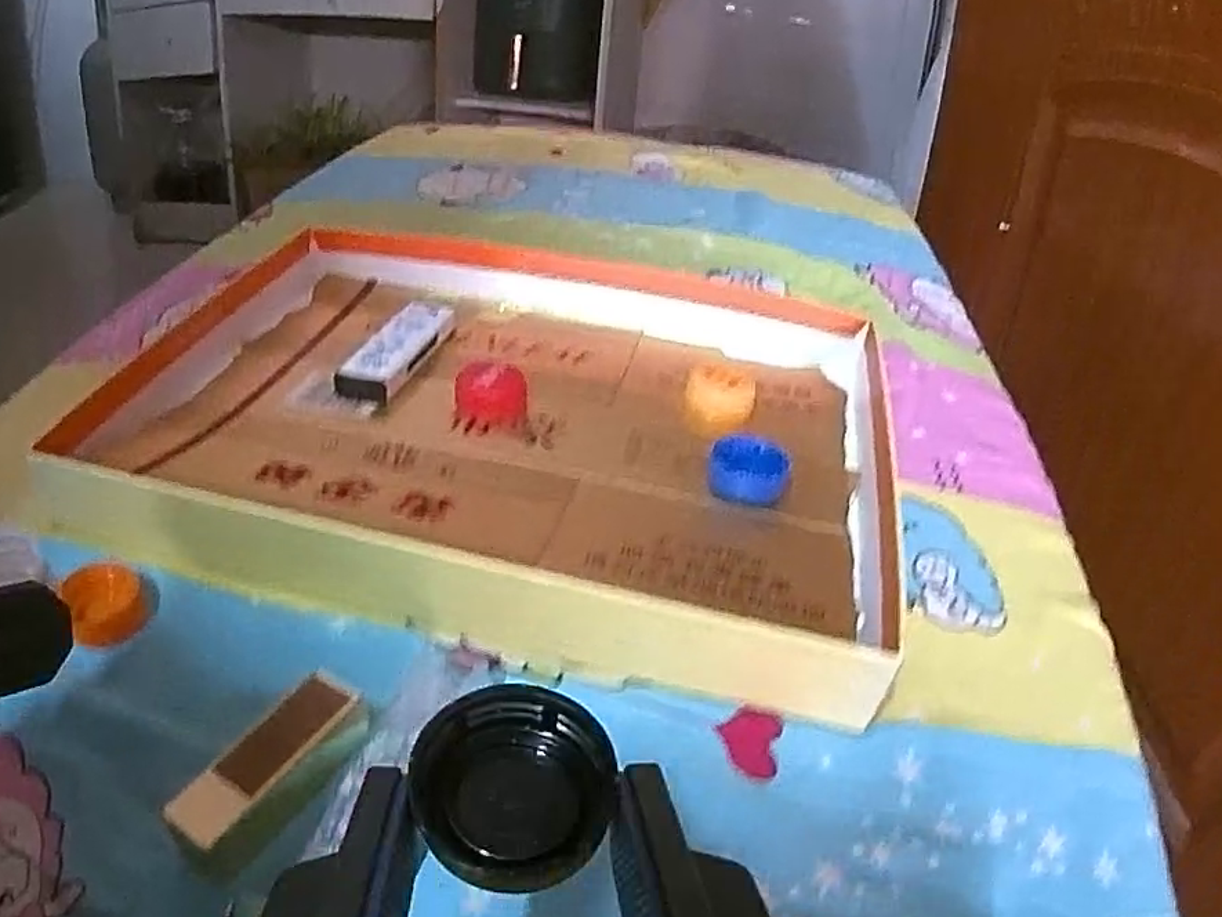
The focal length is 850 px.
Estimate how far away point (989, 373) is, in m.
0.42
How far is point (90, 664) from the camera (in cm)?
24.4
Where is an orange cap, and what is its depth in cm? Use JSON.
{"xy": [108, 601], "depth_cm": 25.1}
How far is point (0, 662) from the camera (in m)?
0.12
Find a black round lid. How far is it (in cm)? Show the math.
Position in the image: (514, 769)
Opposite edges: (468, 693), (561, 878)
Apparent size = √((561 - 468)² + (878 - 693)²) = 207 px
Actual size ≈ 3.1 cm
Distance = focal length × actual size / apparent size = 850 × 3.1 / 207 = 12.7 cm
